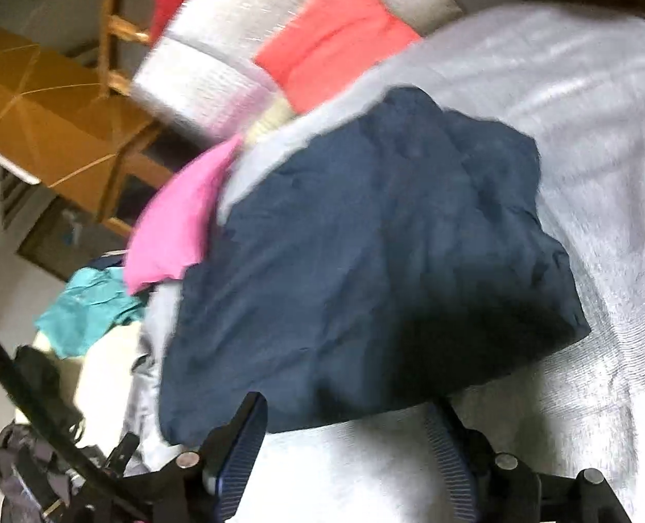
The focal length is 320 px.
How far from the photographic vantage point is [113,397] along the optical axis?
67.4 centimetres

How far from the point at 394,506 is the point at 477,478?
0.126 meters

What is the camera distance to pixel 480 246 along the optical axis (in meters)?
0.134

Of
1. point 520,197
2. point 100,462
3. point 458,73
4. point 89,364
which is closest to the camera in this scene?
point 520,197

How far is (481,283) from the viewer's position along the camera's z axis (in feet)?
0.415

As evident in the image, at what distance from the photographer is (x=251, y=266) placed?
283 millimetres

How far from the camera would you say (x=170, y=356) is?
0.375m

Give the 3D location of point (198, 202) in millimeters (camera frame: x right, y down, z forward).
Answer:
(-277, -141, 673)

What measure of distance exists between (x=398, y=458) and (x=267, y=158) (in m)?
0.660

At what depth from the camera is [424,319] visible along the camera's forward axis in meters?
0.139

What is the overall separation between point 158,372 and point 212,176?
50.6 centimetres

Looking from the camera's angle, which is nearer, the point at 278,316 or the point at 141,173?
the point at 278,316

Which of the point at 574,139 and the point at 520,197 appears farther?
the point at 574,139

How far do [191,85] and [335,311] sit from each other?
109.9 centimetres

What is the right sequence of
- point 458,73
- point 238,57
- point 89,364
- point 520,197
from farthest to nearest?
point 238,57, point 89,364, point 458,73, point 520,197

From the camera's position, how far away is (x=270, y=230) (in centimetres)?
30.3

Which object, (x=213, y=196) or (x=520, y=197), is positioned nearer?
(x=520, y=197)

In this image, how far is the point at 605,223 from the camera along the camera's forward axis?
0.425 feet

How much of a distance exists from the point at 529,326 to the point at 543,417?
0.172ft

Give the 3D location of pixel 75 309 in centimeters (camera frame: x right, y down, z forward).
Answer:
(-85.1, 12.0, 83.8)

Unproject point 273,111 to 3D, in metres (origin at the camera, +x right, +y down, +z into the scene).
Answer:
(-0.174, -0.533, 1.019)

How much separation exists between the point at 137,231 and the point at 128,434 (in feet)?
2.096

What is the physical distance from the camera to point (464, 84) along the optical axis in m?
0.315
